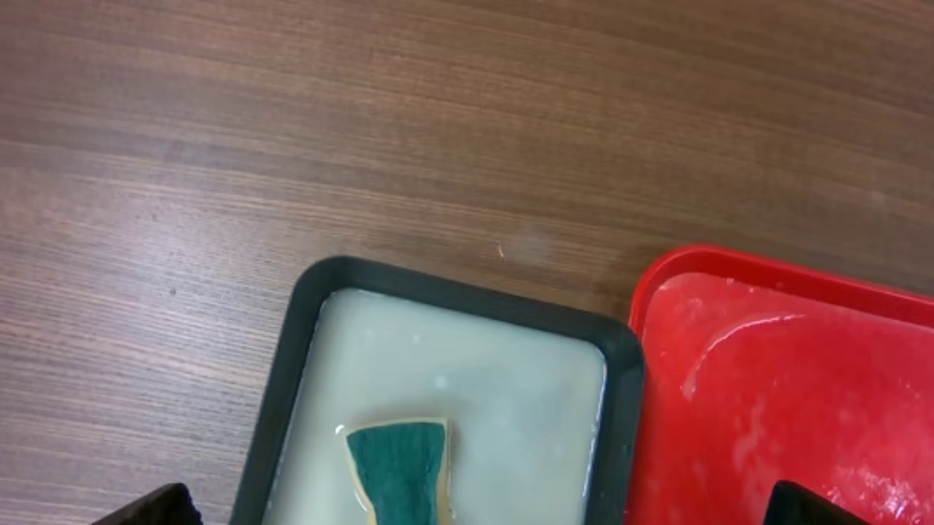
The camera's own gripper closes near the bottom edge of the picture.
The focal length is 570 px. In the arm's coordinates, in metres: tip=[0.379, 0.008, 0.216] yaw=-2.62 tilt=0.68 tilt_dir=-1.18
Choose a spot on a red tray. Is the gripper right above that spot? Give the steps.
Red tray: pixel (842, 385)
Spot straight below the gripper: (440, 462)
Gap right in the image ~ 0.249 m
Gap up in the image ~ 0.045 m
Image right, in the arm's axes = (cos(yaw), sin(yaw)) = (cos(-2.62), sin(-2.62)) = (-0.867, -0.498)
Image up, in the arm's axes = (-sin(yaw), cos(yaw)) = (0.498, -0.867)
Move = gap right * image right + gap up * image up = 0.249 * (-0.867, -0.498) + 0.045 * (0.498, -0.867) = (-0.193, -0.163) m
New position = tip + move = (0.379, 0.008) + (-0.193, -0.163) = (0.186, -0.155) m
Length of the move = sqrt((-0.193)**2 + (-0.163)**2) = 0.253 m
Lined up (within 0.02 m)? 0.253 >= 0.02, so no
